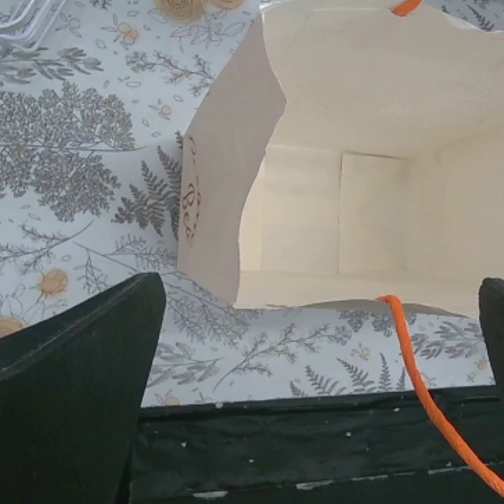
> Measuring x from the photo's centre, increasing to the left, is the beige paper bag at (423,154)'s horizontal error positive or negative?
negative
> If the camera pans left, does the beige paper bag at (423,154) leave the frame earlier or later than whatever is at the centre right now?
earlier
